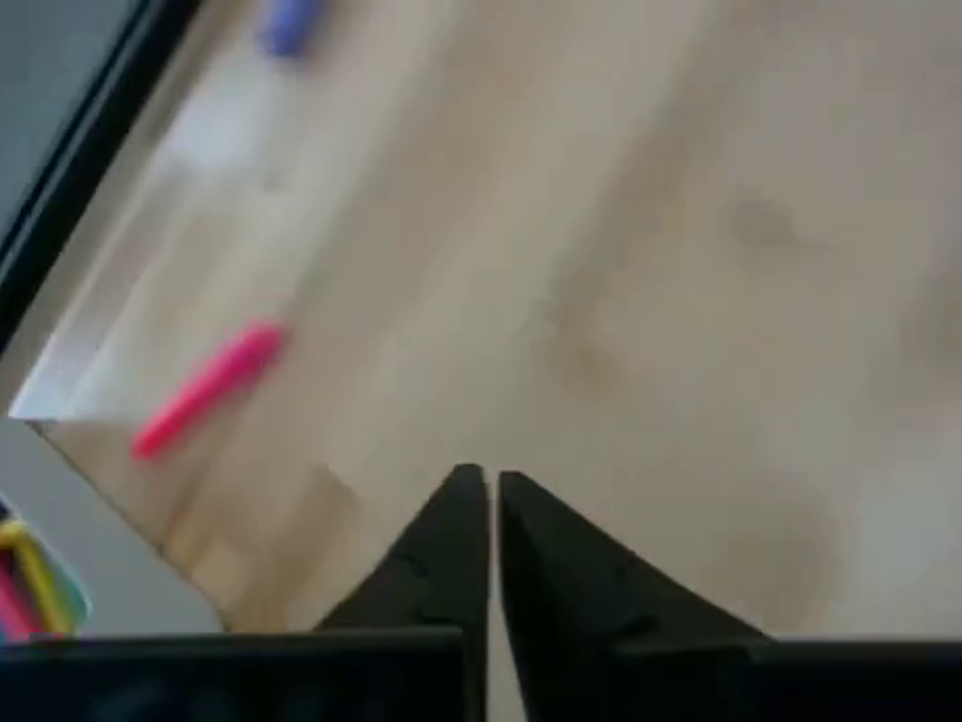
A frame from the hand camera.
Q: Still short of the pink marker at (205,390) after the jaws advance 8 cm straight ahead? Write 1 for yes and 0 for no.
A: 1
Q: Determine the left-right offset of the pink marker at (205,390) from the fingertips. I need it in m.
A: Close to 0.110 m left.
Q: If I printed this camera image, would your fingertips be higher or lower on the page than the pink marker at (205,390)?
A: The fingertips are lower in the camera image.
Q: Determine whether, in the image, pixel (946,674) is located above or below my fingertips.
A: In the image, pixel (946,674) is below the fingertips.
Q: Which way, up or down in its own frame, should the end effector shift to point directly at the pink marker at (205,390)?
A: It's down.
